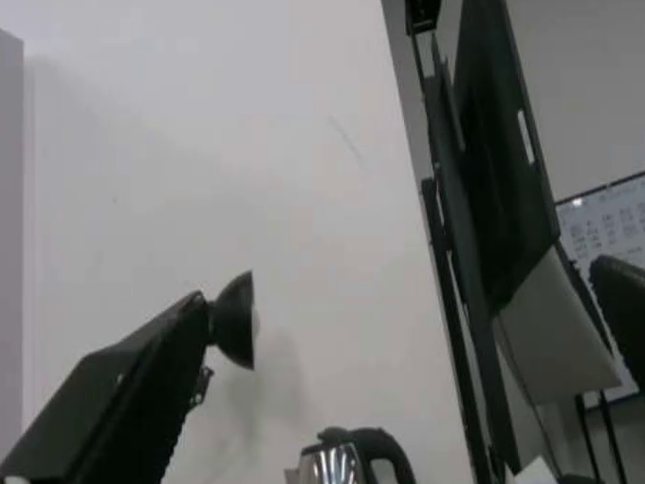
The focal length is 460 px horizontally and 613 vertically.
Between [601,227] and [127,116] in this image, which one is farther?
[601,227]

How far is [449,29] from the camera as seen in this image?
3.567 m

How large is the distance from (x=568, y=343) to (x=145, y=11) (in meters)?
1.669

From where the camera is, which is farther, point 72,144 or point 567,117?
point 567,117

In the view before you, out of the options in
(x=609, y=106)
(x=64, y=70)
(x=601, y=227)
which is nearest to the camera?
(x=64, y=70)

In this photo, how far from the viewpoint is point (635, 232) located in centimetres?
257.4

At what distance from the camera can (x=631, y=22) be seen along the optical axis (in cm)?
320.9

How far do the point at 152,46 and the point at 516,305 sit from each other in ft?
5.052

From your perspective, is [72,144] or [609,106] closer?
[72,144]

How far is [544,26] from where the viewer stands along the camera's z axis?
3365 millimetres

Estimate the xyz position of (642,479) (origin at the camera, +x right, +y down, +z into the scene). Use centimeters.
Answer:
(196.0, 109.3, 264.5)

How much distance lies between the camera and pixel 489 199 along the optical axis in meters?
1.021

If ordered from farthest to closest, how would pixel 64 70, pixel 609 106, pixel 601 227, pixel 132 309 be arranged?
pixel 609 106 → pixel 601 227 → pixel 64 70 → pixel 132 309

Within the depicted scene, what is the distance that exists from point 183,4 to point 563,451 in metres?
2.829

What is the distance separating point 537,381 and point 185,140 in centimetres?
164.2

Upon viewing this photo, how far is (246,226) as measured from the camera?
3.201 feet

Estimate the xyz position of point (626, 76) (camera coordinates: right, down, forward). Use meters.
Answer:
(2.185, -0.895, 3.136)

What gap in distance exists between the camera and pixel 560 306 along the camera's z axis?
171.2 cm

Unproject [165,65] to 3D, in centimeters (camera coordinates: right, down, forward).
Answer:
(-36.1, -30.8, 109.7)

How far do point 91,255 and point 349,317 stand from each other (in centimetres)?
58.3

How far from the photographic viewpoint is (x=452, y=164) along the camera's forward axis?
103.1 centimetres

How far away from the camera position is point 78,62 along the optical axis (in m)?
1.151

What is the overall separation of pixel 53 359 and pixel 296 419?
0.541m
